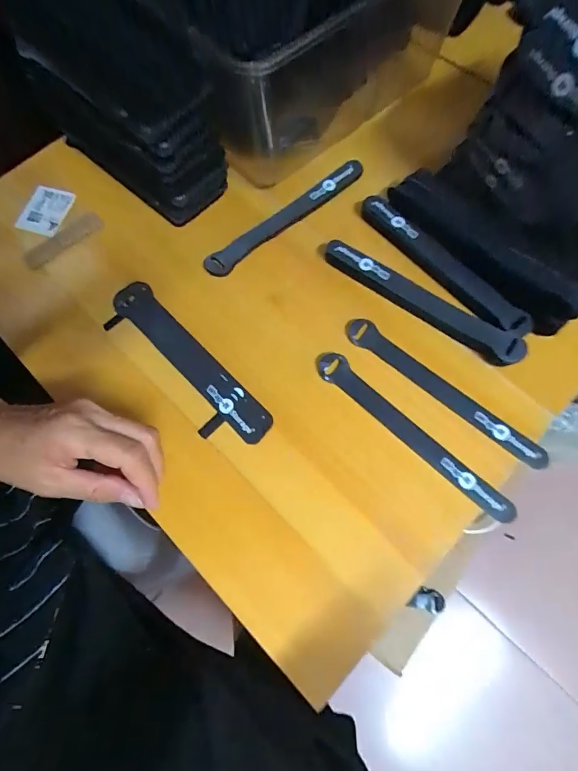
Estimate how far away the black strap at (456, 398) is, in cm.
35.8
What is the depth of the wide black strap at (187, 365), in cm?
37.6
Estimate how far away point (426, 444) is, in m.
0.345
